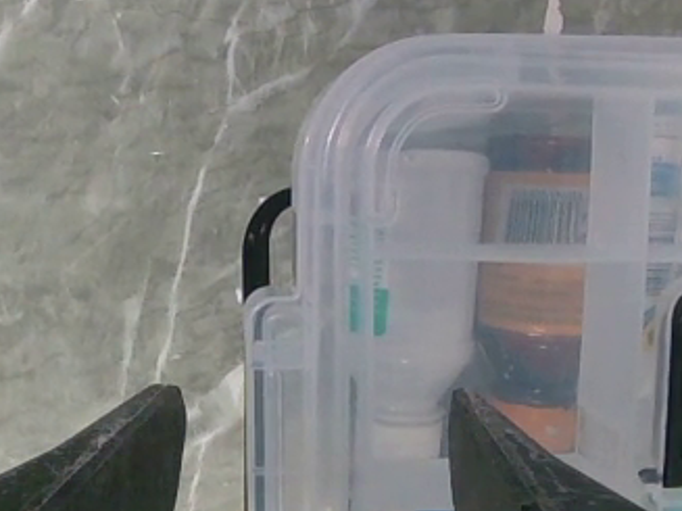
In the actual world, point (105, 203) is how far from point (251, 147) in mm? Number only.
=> 52
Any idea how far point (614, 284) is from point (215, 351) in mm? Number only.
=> 160
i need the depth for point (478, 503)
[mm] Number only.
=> 118
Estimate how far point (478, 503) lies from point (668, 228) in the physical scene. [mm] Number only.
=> 68
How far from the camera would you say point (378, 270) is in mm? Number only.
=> 149
